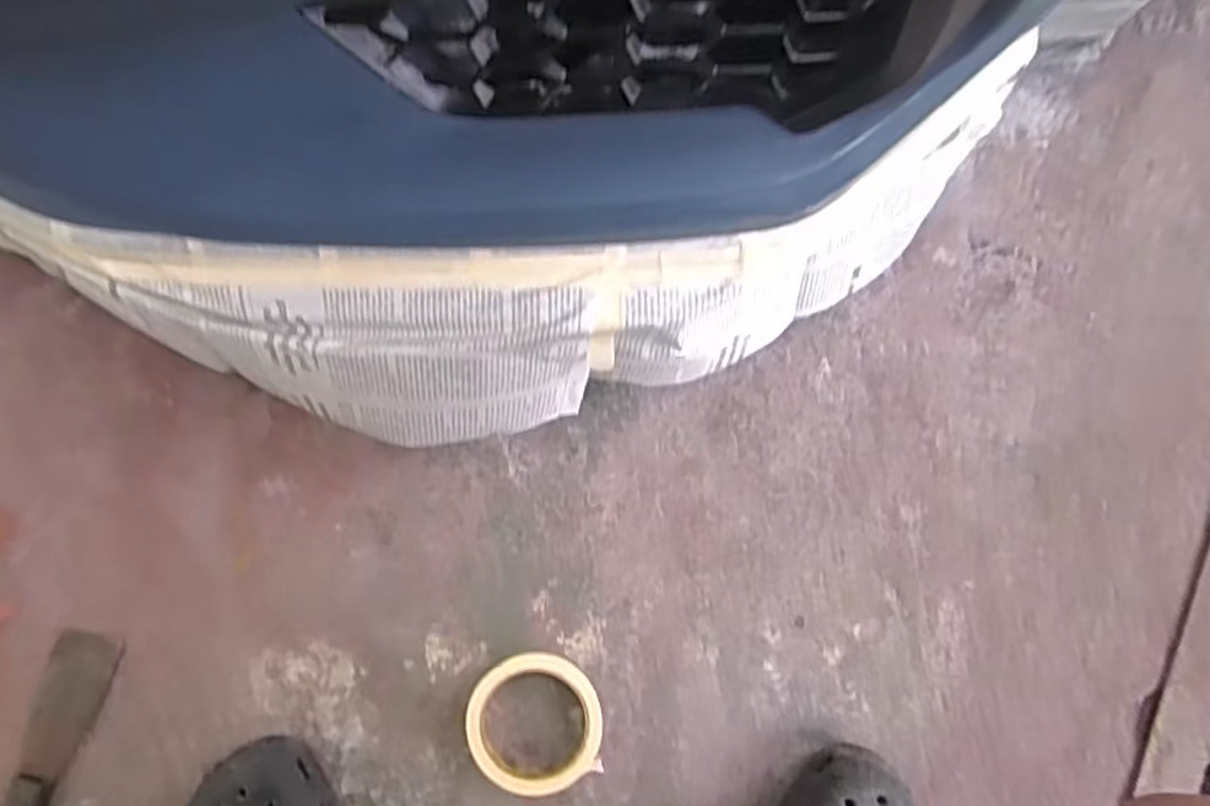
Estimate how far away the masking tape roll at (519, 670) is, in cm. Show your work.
Endpoints: (533, 652), (533, 799)
Real size ~ 11.0 cm
Apparent size = 799 - 652 = 147 px
Focal length ~ 790 px
Distance = focal length * real size / apparent size = 790 * 11.0 / 147 = 59.1 cm
